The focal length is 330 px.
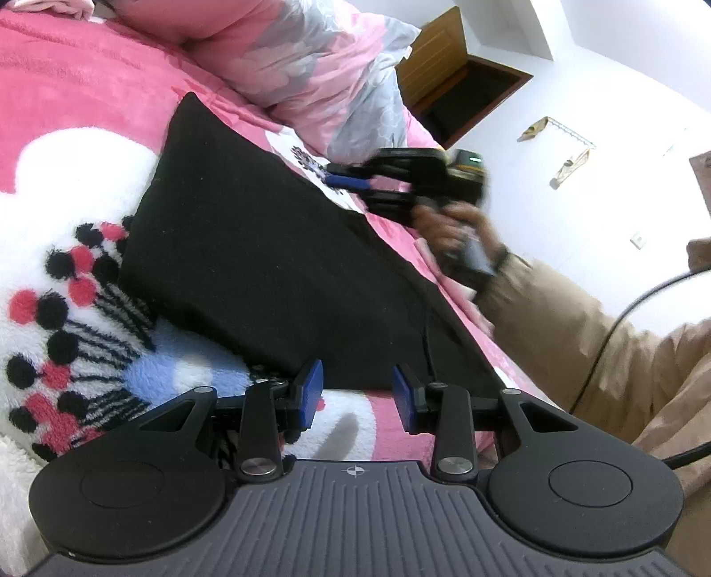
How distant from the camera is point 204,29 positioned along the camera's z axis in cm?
35.3

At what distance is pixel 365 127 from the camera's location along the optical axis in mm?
676

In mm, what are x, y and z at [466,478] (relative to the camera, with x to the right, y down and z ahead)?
(24, 40, 61)

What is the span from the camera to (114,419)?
7.1cm

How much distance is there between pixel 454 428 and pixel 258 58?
563mm

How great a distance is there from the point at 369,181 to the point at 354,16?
40.9cm

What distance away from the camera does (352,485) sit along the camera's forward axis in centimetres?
5.9

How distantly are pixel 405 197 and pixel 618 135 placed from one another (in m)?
2.022

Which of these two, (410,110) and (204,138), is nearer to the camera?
(204,138)

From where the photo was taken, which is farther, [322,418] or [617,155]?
[617,155]

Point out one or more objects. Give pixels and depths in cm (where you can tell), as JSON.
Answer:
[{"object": "pink blanket", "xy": [67, 89]}, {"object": "black cable", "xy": [611, 330]}, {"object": "black garment", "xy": [276, 266]}, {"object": "tan sleeve", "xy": [578, 333], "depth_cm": 30.3}, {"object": "wooden door", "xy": [445, 67], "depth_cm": 236.0}]

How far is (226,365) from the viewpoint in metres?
0.116

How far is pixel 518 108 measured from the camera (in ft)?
6.269

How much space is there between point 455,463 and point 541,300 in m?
0.319

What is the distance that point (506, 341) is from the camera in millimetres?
354

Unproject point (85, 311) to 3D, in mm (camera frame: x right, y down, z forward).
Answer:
(-79, 6, 74)

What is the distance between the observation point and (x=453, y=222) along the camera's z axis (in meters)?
0.368

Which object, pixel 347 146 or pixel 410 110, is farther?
pixel 410 110
